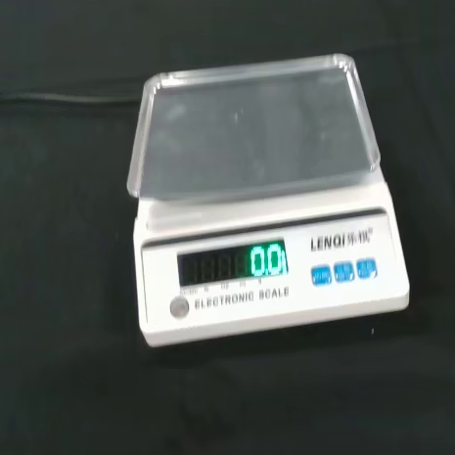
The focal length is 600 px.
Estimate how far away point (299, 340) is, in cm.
41.7
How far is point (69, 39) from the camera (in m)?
0.742
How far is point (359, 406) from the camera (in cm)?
38.0
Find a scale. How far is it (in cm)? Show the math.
Location: (261, 200)
Endpoints: (137, 213), (383, 177)
Size in the image = √((383 - 137)² + (213 - 177)²) = 249 px
Actual size ≈ 18.5 cm
Distance from the camera = focal length × actual size / size in the image = 600 × 18.5 / 249 = 44.6 cm
